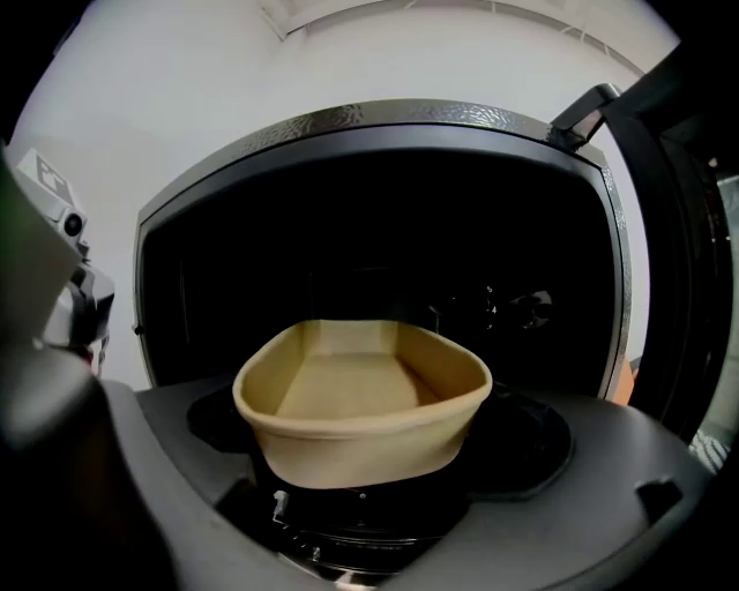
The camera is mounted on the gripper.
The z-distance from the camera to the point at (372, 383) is 13.8cm.
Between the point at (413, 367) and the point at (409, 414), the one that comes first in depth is the point at (409, 414).
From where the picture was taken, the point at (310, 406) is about 11.2cm away.
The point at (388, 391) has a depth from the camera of 12.9cm.
